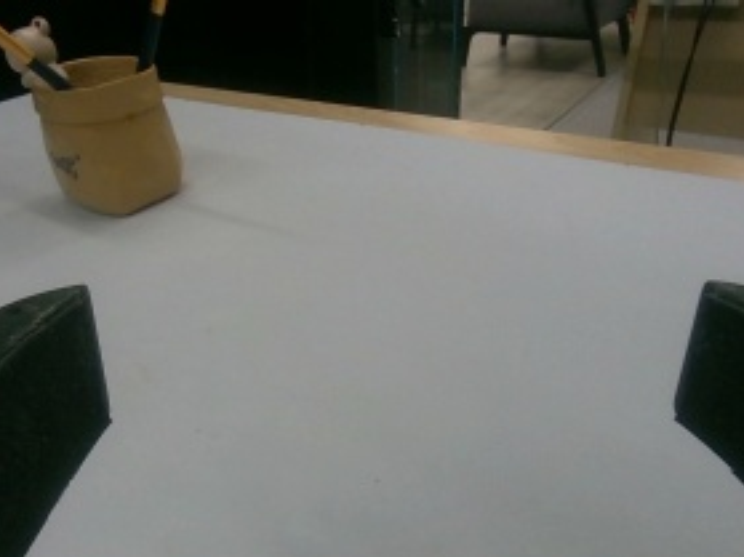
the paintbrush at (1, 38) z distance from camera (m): 0.293
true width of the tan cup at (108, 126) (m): 0.072
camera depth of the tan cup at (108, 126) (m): 0.326
